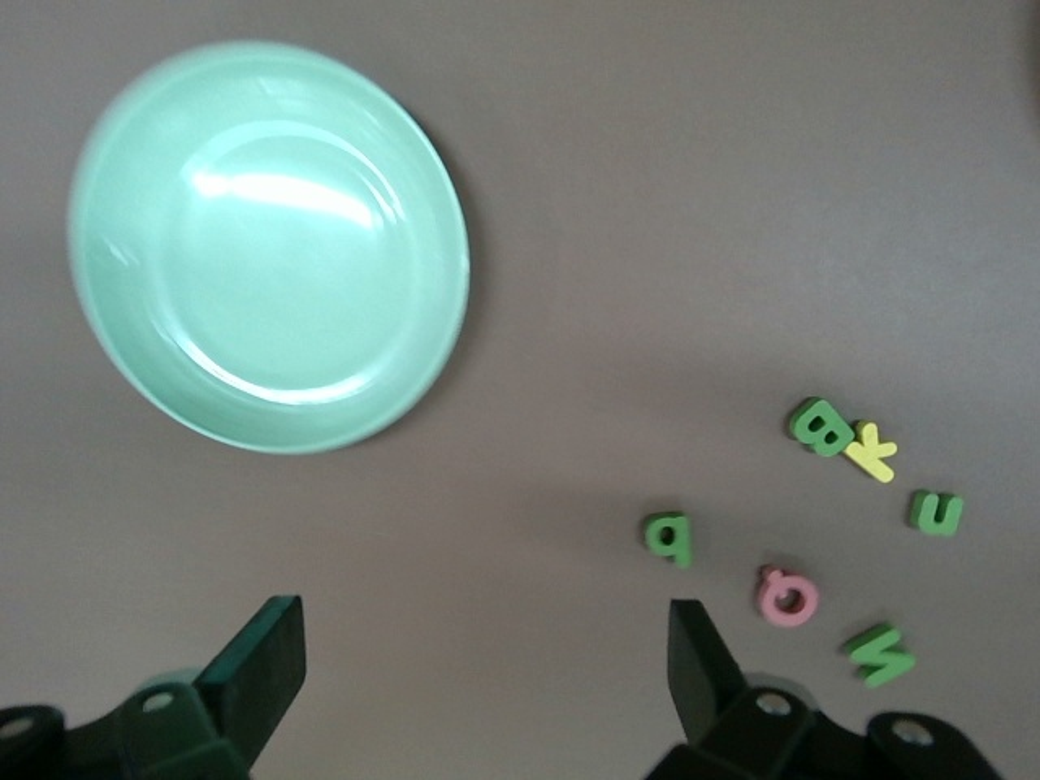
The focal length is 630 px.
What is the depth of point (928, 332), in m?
0.346
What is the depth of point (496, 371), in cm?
35.3
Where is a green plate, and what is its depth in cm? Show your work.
Position in the image: (268, 244)
Edge pixels: (268, 44), (268, 452)
Span in the image = 452 - 44 = 408 px
Actual span ≈ 20.0 cm
Distance from the camera = focal length * actual span / span in the image = 630 * 20.0 / 408 = 30.9 cm
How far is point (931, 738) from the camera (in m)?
0.093
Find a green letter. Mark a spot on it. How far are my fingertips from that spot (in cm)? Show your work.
Where the fingertips would meet: pixel (485, 635), depth ≈ 16.4 cm
Green letter: pixel (668, 538), depth ≈ 37.0 cm
Ahead = object depth - fingertip depth = 37.0 - 16.4 = 20.6 cm
Right of the fingertips ≈ 9.5 cm
Down from the fingertips ≈ 2.1 cm
Straight-line distance = sqrt(ahead^2 + right^2 + down^2) = sqrt(20.6^2 + 9.5^2 + 2.1^2) = 22.8 cm
